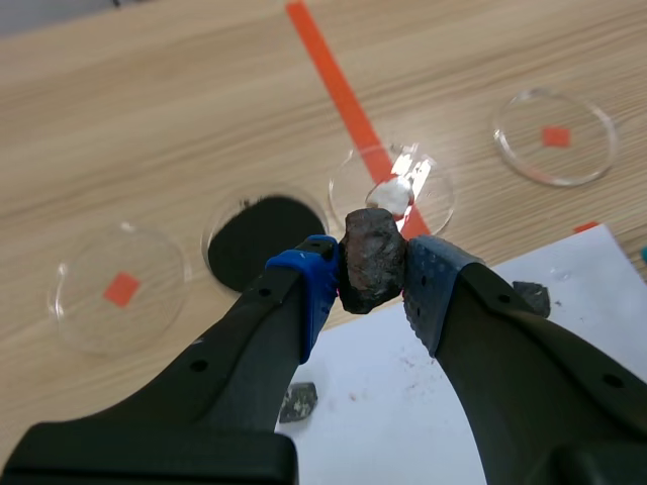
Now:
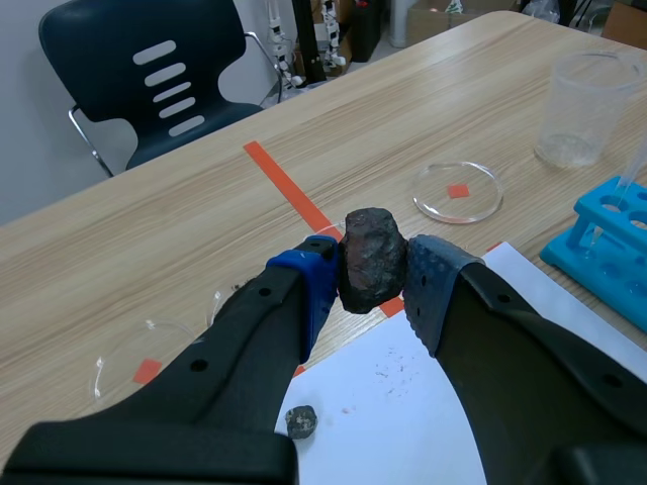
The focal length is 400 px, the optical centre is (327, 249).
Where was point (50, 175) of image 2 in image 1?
out of view
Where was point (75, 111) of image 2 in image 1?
out of view
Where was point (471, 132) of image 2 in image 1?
[593, 54]
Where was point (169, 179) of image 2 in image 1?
[181, 31]
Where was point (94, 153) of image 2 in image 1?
out of view
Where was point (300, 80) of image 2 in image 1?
out of view
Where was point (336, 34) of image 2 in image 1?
out of view
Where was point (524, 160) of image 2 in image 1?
out of view
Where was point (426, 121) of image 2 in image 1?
[535, 24]
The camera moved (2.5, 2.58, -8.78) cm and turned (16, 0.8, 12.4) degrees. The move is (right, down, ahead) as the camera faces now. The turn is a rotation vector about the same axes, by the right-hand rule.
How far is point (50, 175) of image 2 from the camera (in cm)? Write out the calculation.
Same point in image 1: out of view, so can't triangulate
Depth: about 116.5 cm
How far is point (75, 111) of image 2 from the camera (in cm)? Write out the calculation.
Same point in image 1: out of view, so can't triangulate
Depth: about 95.3 cm
